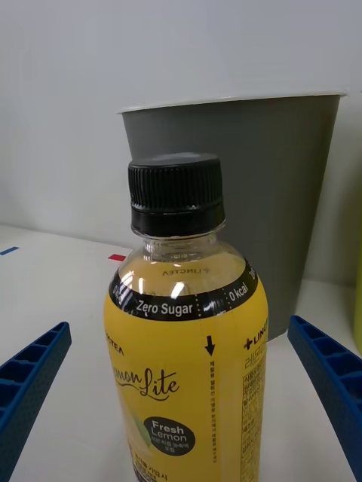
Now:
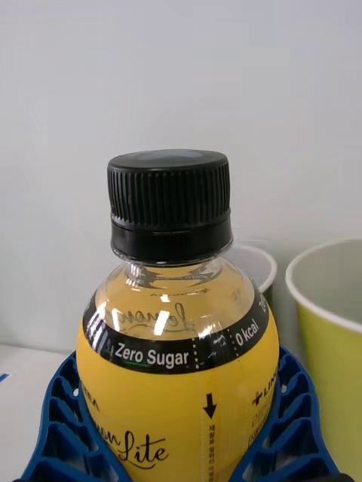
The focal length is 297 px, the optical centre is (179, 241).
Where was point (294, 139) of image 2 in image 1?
out of view
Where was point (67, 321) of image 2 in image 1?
[83, 202]
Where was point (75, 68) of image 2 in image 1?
out of view
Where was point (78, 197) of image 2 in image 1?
[110, 43]
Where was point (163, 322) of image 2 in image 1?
moved
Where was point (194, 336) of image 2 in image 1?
moved
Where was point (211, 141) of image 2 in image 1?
out of view
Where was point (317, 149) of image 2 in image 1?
out of view
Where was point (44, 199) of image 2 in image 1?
[72, 47]
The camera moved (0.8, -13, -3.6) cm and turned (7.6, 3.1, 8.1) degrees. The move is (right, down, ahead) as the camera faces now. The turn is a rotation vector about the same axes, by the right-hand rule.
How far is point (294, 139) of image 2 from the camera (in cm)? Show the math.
Same point in image 1: out of view, so can't triangulate
Depth: about 32.8 cm
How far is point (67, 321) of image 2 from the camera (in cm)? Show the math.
Same point in image 1: (83, 202)
Lens distortion: small
Corrected for the turn = (83, 202) rotated by (-7.6, -3.1, -8.1) degrees = (64, 256)
Shift in y = 256 - 321 = -65 px
Pixels from centre = 256 - 241 = 15 px
Depth = (focal length * move down - pixels from centre * move ahead) / shift = (297 * (-13) - 15 * (-3.6)) / (-65) = (-3861 - (-54)) / (-65) = -3807 / (-65) = 58.6 cm
